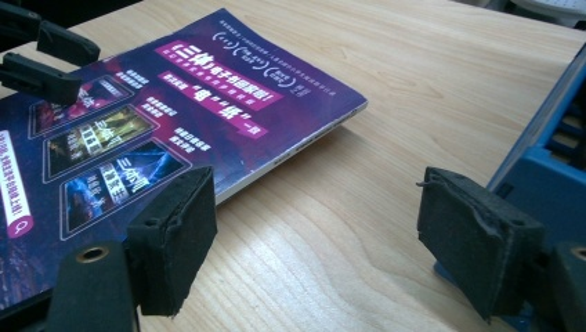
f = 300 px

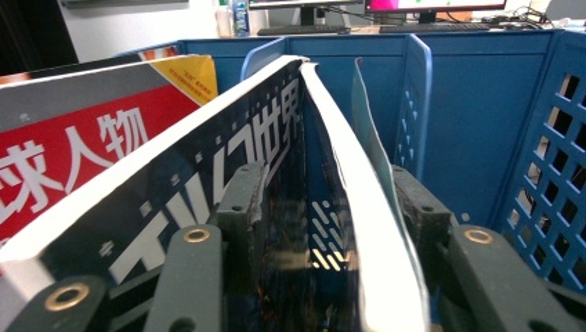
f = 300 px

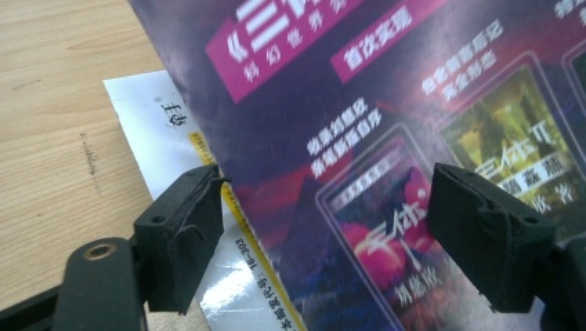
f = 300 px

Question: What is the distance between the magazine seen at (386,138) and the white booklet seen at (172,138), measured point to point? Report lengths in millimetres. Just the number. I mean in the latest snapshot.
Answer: 92

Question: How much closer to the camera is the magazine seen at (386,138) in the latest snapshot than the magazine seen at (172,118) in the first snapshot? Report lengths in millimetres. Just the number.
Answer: 87

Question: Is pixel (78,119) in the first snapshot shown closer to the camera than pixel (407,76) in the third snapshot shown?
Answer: No

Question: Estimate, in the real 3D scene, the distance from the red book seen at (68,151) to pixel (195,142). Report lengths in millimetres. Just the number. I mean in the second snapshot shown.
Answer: 100

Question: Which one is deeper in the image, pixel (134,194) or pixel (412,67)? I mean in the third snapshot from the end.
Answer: pixel (412,67)

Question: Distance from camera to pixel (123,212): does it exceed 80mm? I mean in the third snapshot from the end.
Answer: Yes

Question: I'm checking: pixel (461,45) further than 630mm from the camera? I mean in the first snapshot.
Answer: No

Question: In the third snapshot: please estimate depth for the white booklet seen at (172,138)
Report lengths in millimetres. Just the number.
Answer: 135

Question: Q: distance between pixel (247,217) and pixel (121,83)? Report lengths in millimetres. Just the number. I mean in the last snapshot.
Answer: 100

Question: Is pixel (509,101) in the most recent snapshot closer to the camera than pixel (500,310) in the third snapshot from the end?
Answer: No

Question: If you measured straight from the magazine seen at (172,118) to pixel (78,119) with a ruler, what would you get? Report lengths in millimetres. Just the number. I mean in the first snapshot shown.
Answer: 65

